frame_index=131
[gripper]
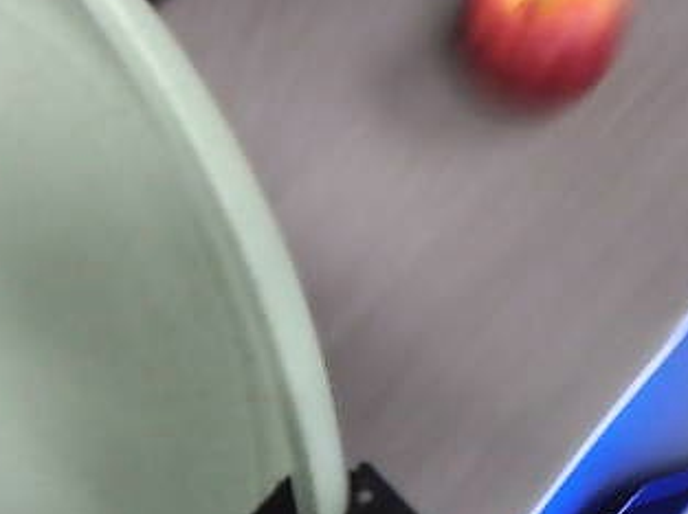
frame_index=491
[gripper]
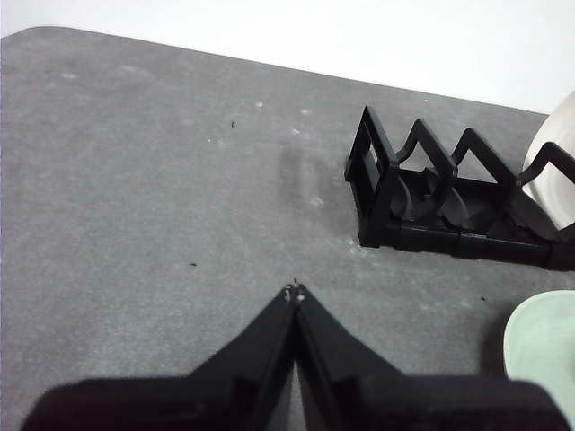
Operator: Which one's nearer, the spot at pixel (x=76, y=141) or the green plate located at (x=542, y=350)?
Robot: The nearer one is the green plate located at (x=542, y=350).
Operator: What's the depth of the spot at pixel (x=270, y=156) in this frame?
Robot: The depth is 43.0 cm.
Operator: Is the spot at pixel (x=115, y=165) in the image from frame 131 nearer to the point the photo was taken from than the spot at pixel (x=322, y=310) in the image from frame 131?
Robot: Yes.
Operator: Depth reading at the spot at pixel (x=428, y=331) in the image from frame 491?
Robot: The spot at pixel (x=428, y=331) in the image from frame 491 sits about 27.4 cm away.
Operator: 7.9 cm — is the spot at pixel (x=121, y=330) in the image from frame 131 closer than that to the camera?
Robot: No.
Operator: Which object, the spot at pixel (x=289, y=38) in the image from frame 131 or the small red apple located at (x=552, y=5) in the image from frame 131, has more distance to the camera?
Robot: The more distant is the spot at pixel (x=289, y=38) in the image from frame 131.
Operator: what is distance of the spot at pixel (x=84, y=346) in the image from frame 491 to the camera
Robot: Depth: 22.2 cm.
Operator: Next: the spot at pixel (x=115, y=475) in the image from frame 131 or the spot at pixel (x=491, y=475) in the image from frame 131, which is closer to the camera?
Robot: Should be the spot at pixel (x=115, y=475) in the image from frame 131.
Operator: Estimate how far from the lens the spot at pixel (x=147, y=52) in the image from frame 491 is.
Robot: About 62.2 cm.
